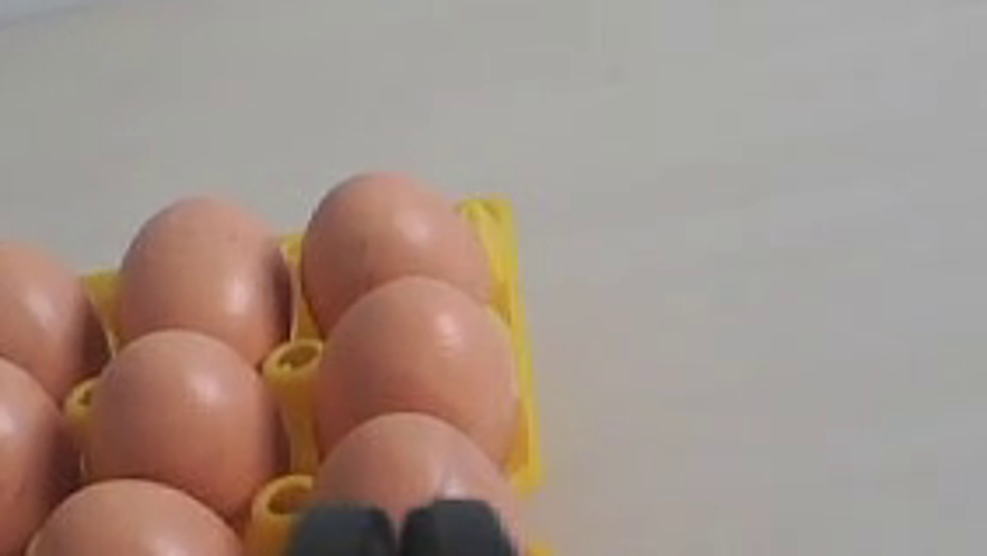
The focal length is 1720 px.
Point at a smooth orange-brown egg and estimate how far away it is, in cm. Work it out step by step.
Position in the image: (187, 421)
Edges: (95, 387), (284, 451)
Size in pixels = sqrt((284 - 95)^2 + (451 - 387)^2) = 200 px
Actual size ≈ 4.2 cm
Depth = focal length * actual size / size in pixels = 1720 * 4.2 / 200 = 36.1 cm
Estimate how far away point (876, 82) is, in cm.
52.6
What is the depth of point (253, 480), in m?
0.355
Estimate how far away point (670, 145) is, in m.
0.522
